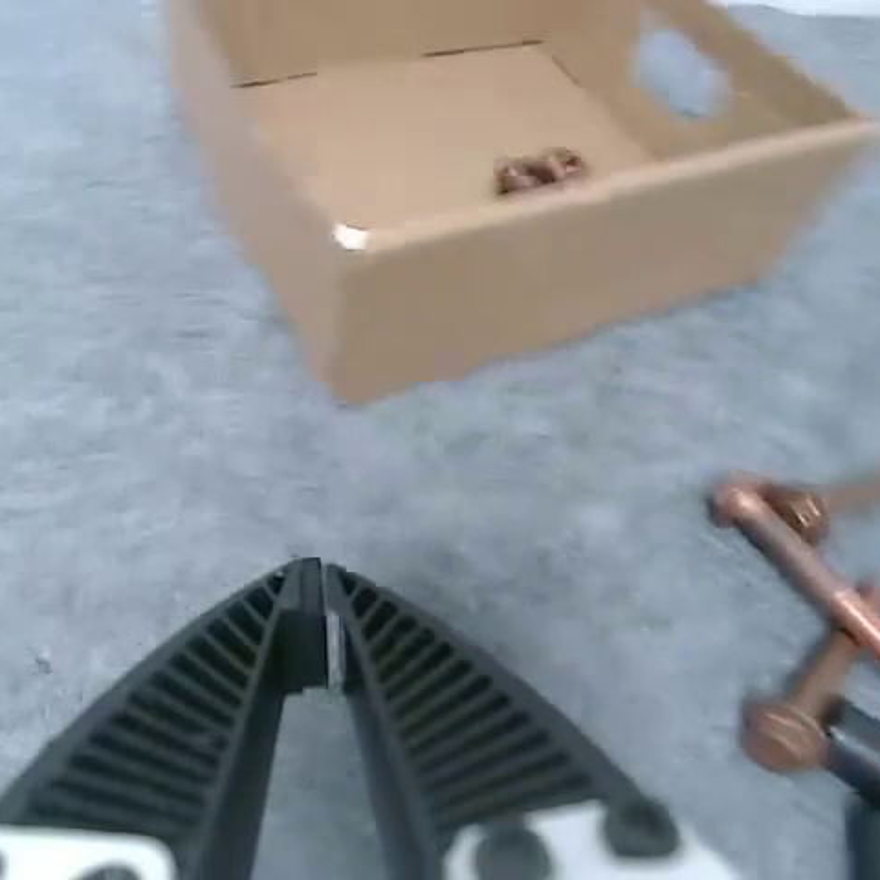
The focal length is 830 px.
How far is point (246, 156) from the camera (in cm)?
26.4
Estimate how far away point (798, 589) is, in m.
0.245
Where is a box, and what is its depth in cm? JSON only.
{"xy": [352, 123], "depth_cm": 35.4}
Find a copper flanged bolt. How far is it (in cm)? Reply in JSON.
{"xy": [805, 508], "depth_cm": 24.2}
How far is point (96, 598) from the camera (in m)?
0.219
